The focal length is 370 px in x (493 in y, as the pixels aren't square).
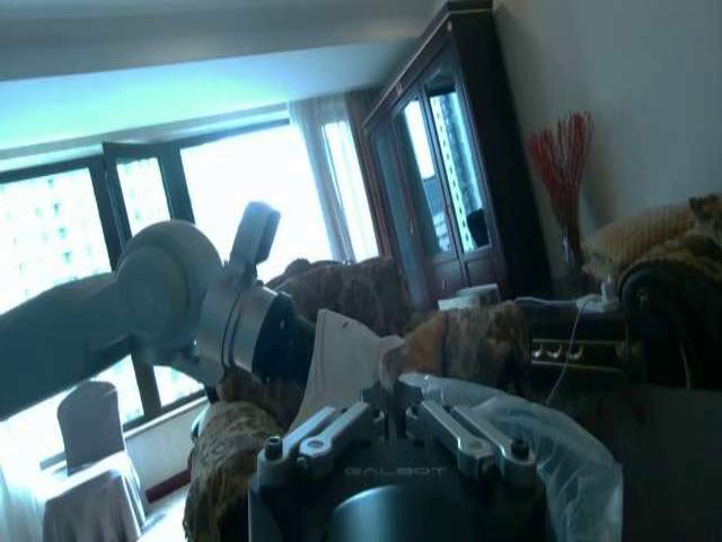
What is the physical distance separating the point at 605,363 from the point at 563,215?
0.97 meters

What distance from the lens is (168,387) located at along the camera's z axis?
3.48 m

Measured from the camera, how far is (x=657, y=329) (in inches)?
50.63

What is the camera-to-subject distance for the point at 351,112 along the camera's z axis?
412.2cm

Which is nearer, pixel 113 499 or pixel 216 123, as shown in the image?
pixel 113 499

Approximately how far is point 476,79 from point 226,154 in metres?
2.60

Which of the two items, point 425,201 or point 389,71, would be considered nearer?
point 425,201

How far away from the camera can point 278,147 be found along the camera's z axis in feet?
13.41

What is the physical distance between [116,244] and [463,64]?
3189 millimetres

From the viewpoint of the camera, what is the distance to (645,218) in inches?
70.73

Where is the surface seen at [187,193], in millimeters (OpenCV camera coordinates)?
(-1784, -627, 3693)

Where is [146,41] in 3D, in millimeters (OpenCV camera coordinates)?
(-1452, -1171, 2423)

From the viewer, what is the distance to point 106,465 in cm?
263.5

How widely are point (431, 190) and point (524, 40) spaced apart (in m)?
1.05

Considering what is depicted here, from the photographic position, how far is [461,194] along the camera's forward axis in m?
2.81

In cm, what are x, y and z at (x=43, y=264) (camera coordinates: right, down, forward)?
(-281.5, -7.7, 319.4)

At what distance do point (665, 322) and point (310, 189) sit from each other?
10.898ft

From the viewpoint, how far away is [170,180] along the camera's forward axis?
363.4cm

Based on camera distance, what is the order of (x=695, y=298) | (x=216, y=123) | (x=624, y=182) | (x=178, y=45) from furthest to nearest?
(x=216, y=123)
(x=178, y=45)
(x=624, y=182)
(x=695, y=298)

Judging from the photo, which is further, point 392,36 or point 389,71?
point 389,71

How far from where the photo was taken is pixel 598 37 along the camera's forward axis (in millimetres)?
2135

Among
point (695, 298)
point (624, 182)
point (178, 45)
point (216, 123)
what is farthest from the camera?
point (216, 123)

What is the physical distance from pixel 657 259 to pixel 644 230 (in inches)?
21.70
